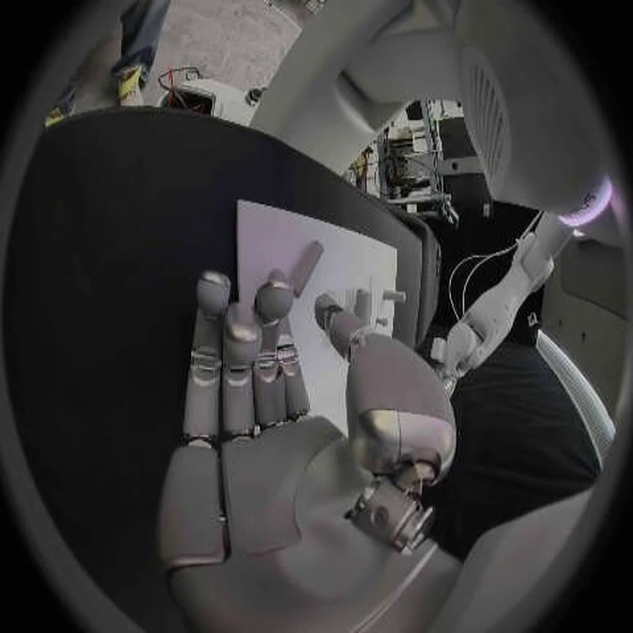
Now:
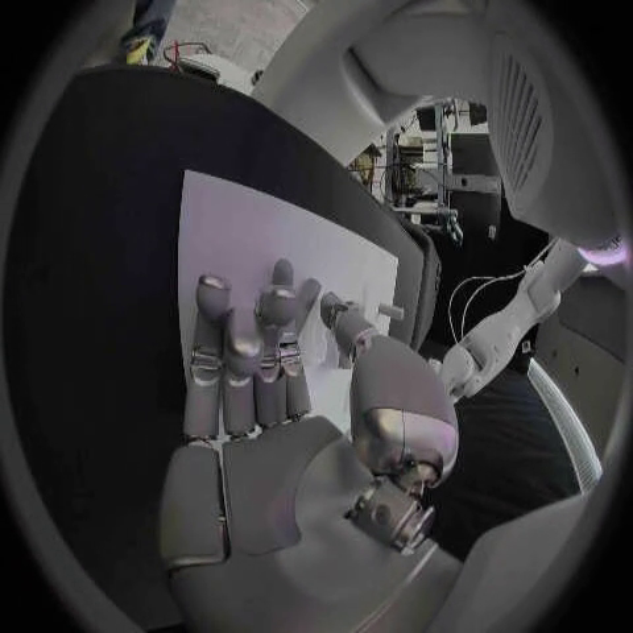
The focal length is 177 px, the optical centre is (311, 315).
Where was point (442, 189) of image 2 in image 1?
[434, 175]
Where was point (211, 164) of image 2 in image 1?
[251, 193]
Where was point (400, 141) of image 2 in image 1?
[390, 135]
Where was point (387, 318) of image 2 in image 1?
[391, 303]
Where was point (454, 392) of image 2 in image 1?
[460, 366]
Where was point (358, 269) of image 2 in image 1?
[362, 262]
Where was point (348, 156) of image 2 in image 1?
[344, 165]
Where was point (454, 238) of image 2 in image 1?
[450, 221]
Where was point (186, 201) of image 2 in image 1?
[238, 222]
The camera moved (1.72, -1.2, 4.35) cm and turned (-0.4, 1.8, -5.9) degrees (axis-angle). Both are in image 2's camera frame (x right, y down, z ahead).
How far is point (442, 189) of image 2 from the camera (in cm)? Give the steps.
Same point in image 1: (434, 175)
Lens distortion: too large to triangulate
Depth ≈ 81.2 cm
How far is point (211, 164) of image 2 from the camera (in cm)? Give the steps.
Same point in image 1: (251, 193)
Lens distortion: too large to triangulate
Depth ≈ 8.5 cm
